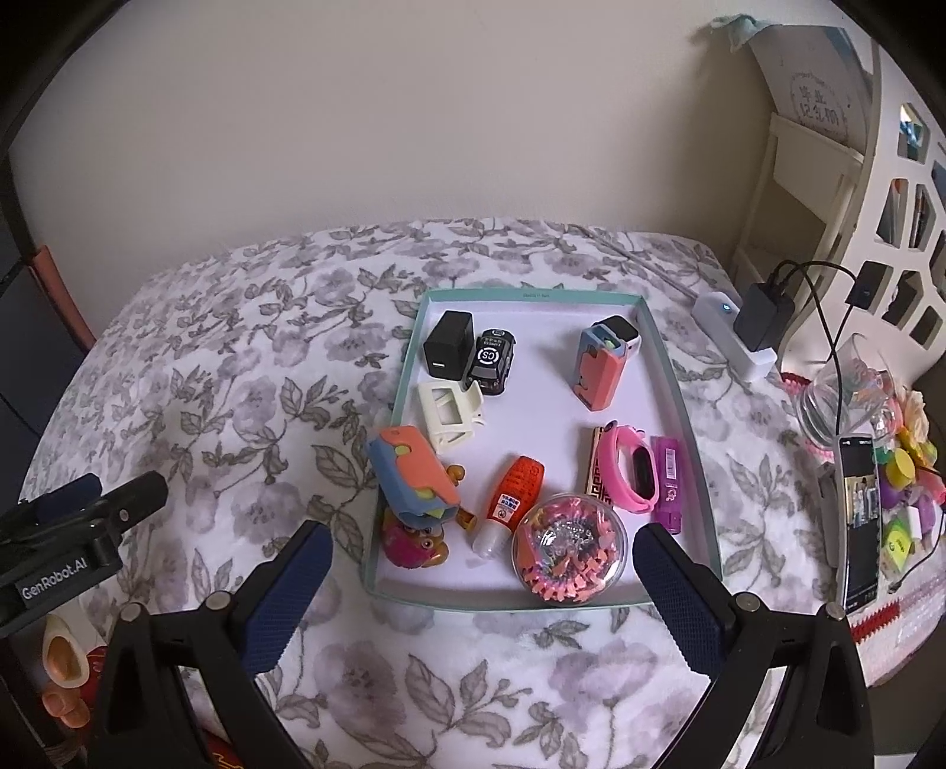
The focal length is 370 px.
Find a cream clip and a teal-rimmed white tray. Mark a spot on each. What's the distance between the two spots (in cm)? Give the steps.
Cream clip: at (448, 410), depth ≈ 28.1 cm
Teal-rimmed white tray: at (413, 356), depth ≈ 31.9 cm
Offset across the image ≈ 6.0 cm
Depth offset = 31.9 − 28.1 = 3.8 cm
Distance = √(offset across the image² + depth offset²) = √(6.0² + 3.8²) = 7.1 cm
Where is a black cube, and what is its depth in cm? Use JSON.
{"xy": [448, 345], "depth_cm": 29.6}
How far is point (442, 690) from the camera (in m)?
0.183
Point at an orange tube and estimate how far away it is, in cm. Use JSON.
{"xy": [512, 503], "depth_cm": 23.6}
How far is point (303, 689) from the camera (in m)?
0.179
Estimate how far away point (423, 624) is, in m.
0.211
